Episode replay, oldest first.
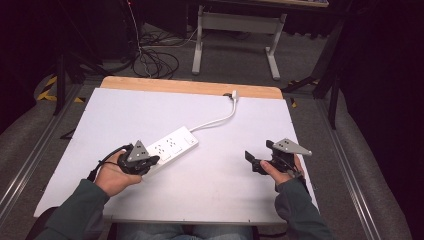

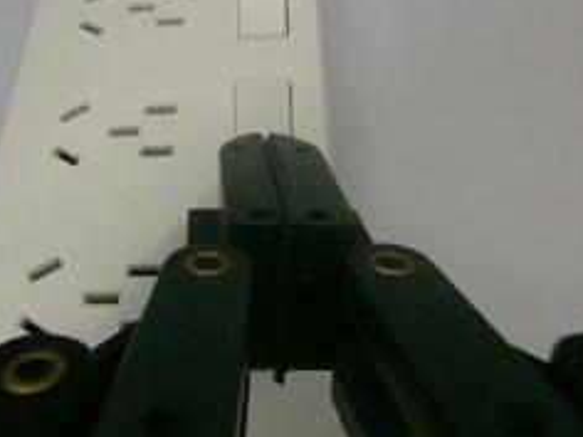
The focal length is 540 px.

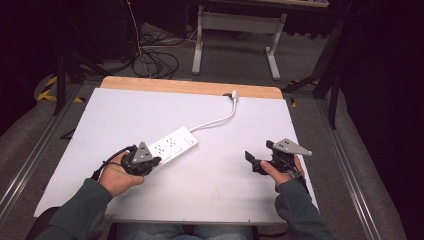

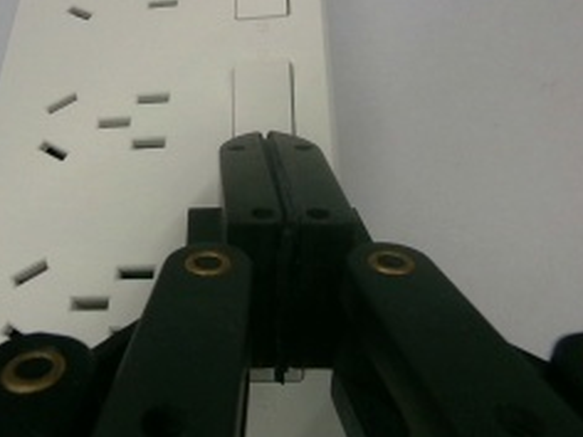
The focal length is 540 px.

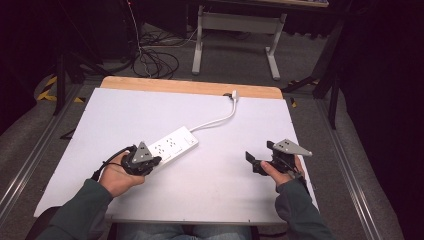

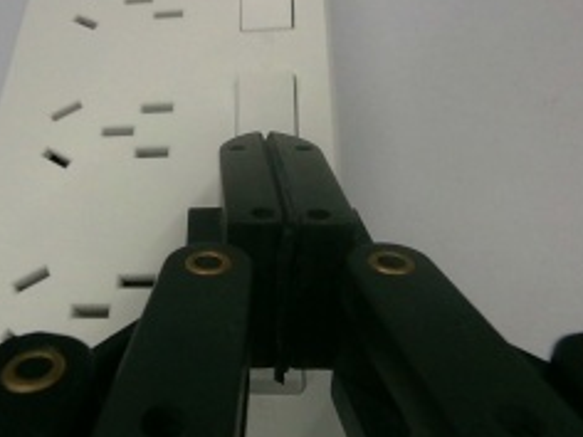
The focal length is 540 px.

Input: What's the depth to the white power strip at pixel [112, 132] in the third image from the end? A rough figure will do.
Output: Approx. 13 cm.
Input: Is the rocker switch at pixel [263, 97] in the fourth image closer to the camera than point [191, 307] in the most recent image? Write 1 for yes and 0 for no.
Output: 0
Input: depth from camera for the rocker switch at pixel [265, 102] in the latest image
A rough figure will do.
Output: Approx. 13 cm.
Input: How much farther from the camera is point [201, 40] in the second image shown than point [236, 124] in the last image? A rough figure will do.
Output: 2 cm.
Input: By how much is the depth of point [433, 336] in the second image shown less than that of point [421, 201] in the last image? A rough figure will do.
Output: 8 cm.
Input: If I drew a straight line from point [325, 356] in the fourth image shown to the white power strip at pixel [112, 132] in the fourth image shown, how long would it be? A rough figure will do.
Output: Approx. 8 cm.
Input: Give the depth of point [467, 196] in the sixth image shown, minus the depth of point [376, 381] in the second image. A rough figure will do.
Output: 7 cm.
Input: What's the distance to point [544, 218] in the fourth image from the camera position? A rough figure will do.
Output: Approx. 14 cm.
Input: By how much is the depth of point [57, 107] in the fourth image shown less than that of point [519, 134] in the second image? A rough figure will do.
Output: 3 cm.
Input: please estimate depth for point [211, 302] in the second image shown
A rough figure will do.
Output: Approx. 7 cm.
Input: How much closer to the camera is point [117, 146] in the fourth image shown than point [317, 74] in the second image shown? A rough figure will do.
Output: 2 cm.
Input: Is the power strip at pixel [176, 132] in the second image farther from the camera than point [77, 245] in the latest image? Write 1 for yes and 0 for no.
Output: 1
